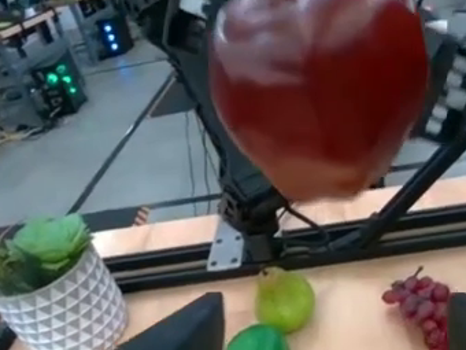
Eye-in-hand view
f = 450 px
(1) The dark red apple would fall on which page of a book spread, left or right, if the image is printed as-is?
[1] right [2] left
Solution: 1
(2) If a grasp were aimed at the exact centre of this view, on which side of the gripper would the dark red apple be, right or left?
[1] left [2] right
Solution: 2
